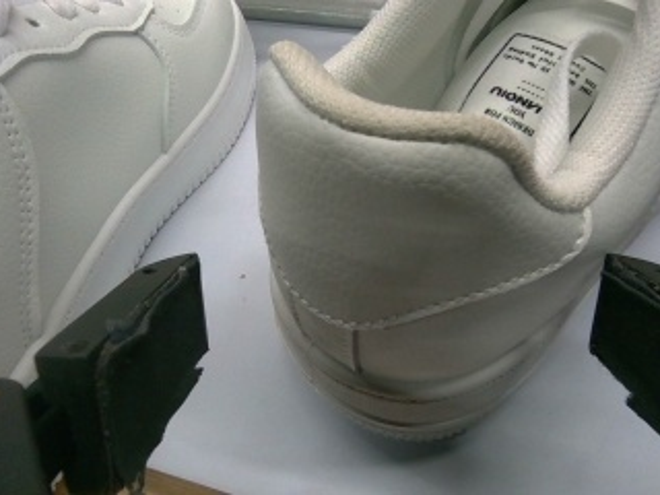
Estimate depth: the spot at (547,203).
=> roughly 7.5cm
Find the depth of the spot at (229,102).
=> roughly 21.7cm
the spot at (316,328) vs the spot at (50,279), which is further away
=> the spot at (50,279)
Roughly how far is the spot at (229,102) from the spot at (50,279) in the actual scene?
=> roughly 11.8cm
